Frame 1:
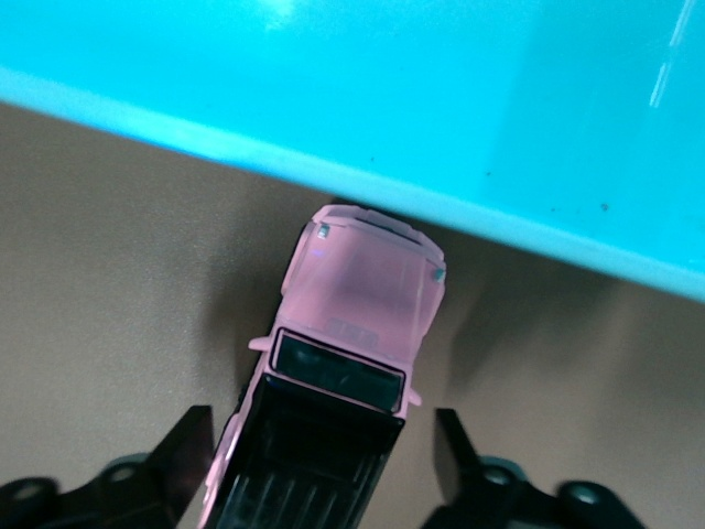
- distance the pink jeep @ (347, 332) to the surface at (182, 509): 7.2 cm
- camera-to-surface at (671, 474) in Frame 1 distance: 18.2 cm
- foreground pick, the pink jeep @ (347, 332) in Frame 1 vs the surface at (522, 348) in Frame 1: The pink jeep @ (347, 332) in Frame 1
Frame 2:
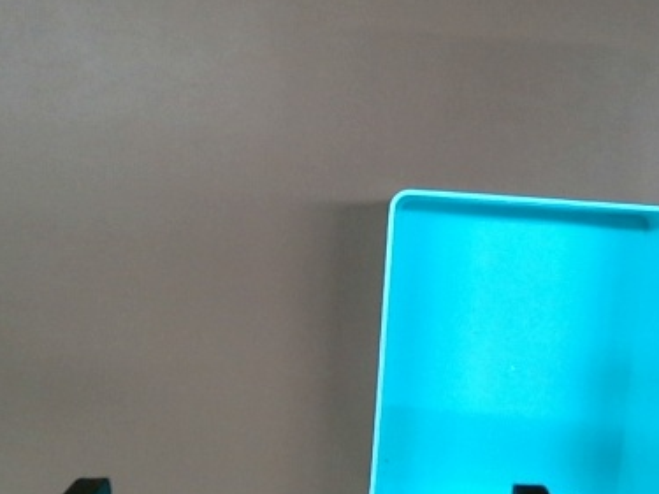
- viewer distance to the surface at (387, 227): 55.0 cm
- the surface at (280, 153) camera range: 60.6 cm
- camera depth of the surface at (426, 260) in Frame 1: 12.6 cm
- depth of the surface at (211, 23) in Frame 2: 59.8 cm
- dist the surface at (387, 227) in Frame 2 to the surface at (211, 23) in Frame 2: 23.8 cm
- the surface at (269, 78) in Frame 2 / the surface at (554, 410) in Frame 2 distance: 39.3 cm
